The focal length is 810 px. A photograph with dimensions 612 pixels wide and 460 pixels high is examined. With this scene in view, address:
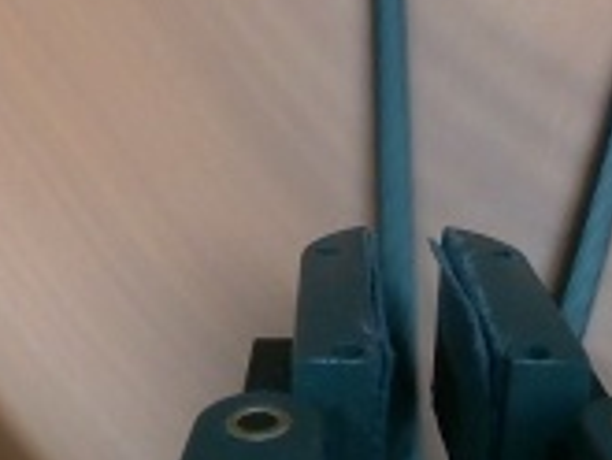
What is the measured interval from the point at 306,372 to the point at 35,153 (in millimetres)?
73

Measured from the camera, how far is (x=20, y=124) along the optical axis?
0.130m

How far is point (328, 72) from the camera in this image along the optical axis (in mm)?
132

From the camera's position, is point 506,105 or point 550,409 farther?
point 506,105

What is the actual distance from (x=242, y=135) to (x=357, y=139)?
18mm

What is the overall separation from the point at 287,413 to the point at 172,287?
0.057m

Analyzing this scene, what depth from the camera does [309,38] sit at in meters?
0.133

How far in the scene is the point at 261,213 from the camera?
0.127 m

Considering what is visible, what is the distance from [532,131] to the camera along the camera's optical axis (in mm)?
131

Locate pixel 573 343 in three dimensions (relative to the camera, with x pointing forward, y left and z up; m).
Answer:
(0.076, -0.025, -0.011)

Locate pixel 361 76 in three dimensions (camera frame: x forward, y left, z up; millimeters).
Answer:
(132, -9, 25)

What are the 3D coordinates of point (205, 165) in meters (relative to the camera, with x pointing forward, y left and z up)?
(0.129, 0.016, 0.010)

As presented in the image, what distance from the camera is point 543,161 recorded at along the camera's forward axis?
13.0 cm

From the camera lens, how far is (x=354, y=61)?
0.133 m

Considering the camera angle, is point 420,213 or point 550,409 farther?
point 420,213

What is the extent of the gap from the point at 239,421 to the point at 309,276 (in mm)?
23

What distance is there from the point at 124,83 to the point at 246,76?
0.020 meters

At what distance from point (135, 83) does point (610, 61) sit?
3.07 inches

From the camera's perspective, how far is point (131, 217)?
127mm

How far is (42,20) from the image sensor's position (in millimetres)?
133

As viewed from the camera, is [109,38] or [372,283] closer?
[372,283]
